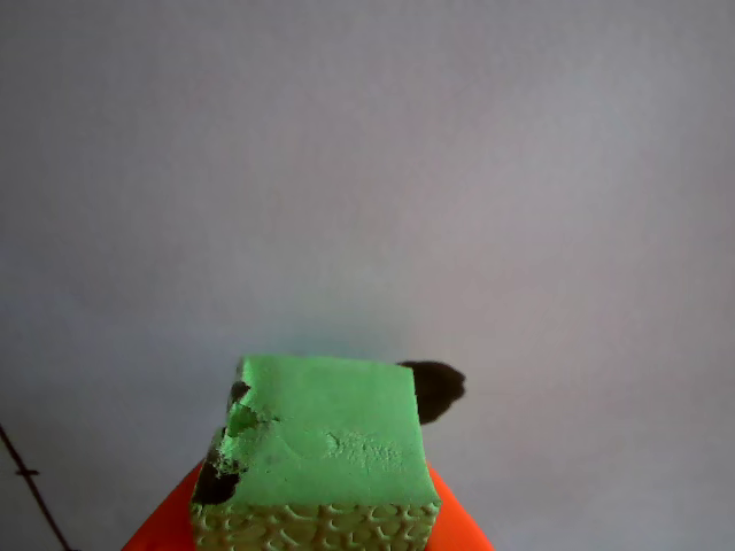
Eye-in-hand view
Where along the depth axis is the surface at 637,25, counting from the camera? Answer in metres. about 0.068m
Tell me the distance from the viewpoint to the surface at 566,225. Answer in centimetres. about 8.2cm
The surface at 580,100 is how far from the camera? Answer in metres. about 0.072m
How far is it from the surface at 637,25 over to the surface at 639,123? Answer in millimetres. about 16mm
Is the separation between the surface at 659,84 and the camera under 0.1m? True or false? true
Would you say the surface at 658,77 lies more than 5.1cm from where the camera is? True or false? true
